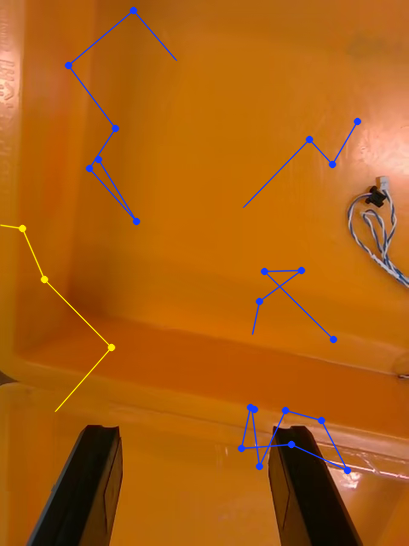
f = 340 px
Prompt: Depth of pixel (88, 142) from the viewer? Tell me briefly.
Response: About 21.9 cm.

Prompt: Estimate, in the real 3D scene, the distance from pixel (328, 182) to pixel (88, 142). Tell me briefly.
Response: Close to 15.8 cm.

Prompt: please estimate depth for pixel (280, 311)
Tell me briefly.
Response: Somewhere near 24.4 cm.

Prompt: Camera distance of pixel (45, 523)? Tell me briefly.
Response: Estimated at 6.9 cm.

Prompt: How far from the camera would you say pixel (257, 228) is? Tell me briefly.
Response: It's roughly 22.7 cm from the lens.

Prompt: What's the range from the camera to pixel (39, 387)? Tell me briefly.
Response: About 19.7 cm from the camera.

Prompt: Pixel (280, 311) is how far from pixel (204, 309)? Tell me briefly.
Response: I get 5.4 cm.

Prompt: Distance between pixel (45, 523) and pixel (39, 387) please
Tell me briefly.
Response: Best guess: 14.3 cm.

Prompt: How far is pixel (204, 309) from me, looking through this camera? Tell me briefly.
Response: Roughly 24.6 cm from the viewpoint.

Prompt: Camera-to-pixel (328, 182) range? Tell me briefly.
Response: 21.7 cm from the camera.

